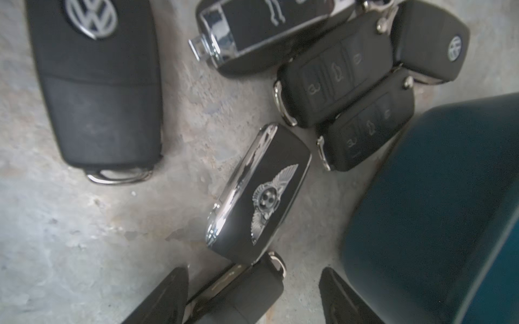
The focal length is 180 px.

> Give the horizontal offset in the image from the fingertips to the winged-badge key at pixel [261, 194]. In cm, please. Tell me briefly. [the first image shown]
0.3 centimetres right to line up with the winged-badge key at pixel [261, 194].
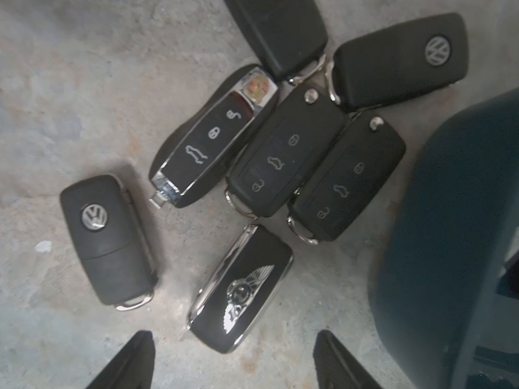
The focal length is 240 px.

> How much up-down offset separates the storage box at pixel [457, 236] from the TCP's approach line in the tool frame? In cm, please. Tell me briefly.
Just 3.7 centimetres up.
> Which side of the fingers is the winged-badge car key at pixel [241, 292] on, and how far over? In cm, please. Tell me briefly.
About 0.3 centimetres right.
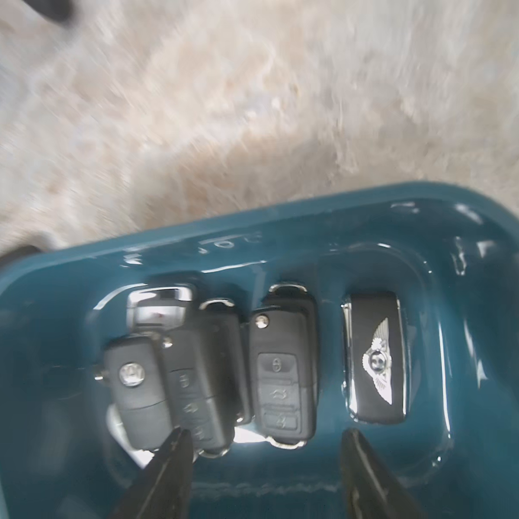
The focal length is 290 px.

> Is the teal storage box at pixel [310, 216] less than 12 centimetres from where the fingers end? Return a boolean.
true
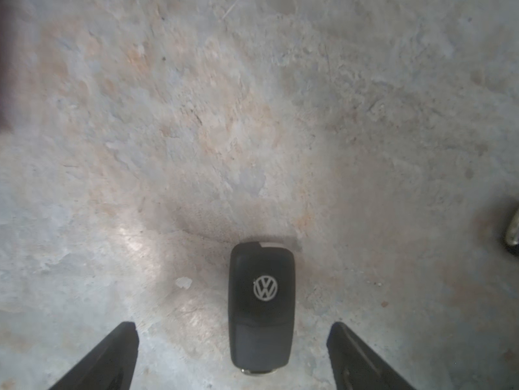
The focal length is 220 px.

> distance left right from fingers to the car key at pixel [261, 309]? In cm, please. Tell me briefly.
Roughly 1.4 centimetres right for the car key at pixel [261, 309].
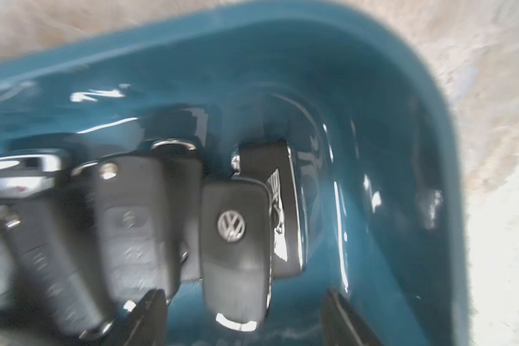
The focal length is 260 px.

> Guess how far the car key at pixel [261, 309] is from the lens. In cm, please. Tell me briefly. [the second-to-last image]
Roughly 11.1 centimetres.
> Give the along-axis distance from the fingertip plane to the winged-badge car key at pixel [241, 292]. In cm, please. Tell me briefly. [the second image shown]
About 3.2 centimetres along the axis.
